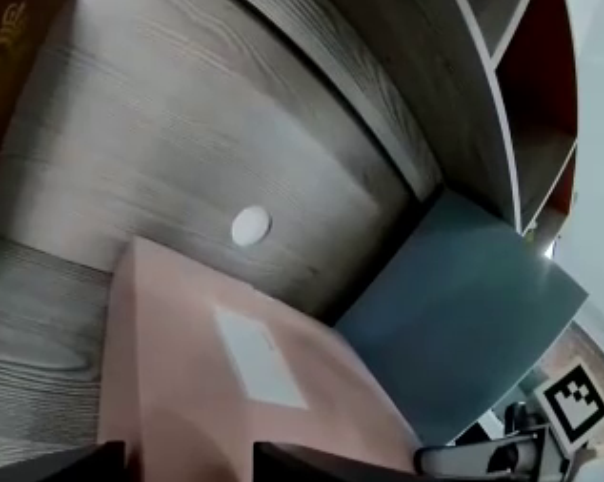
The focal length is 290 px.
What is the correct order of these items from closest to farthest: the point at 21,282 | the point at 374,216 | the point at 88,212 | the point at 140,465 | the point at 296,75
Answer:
the point at 140,465 → the point at 21,282 → the point at 88,212 → the point at 296,75 → the point at 374,216

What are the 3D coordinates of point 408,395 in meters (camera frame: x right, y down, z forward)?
(0.147, 0.184, 0.349)

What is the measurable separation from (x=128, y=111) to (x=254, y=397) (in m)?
0.23

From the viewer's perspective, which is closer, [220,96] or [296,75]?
[220,96]

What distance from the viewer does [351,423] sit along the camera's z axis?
0.16 m

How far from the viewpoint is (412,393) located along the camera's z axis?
1.138 ft

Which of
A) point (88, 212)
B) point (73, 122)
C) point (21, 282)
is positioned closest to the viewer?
point (21, 282)

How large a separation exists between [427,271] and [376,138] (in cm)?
18.2

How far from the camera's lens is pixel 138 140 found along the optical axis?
8.63 inches

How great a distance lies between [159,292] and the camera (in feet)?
0.53

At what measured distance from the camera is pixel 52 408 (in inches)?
3.69

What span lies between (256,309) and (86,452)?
159mm

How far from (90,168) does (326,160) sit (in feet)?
0.81

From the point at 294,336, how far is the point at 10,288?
0.22m

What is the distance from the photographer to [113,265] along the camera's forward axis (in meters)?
0.25

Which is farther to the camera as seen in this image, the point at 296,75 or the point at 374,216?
the point at 374,216

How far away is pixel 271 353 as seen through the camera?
0.16 metres

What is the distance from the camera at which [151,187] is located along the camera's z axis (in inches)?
9.58

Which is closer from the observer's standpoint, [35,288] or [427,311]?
[35,288]

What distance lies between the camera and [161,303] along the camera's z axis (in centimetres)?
15.1

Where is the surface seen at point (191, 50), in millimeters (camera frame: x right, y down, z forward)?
(-76, -161, 215)

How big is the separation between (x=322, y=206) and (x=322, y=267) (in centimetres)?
9.7

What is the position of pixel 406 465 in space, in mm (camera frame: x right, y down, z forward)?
(80, 136, 160)
